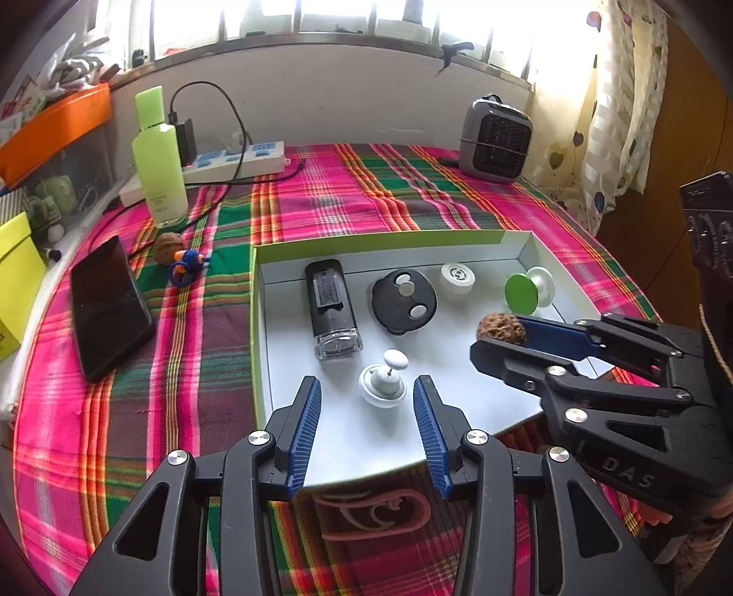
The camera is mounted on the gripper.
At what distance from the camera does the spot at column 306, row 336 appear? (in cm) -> Depth: 17.1 cm.
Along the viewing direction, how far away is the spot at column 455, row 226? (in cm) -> 27.6 cm.
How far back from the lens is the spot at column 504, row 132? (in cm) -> Roughly 32.3 cm.
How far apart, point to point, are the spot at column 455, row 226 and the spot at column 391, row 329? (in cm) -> roughly 16.5 cm
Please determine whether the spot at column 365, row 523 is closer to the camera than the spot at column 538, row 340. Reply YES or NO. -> YES
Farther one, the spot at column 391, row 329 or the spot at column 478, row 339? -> the spot at column 391, row 329
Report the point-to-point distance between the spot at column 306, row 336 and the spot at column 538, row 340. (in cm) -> It's about 13.7 cm.
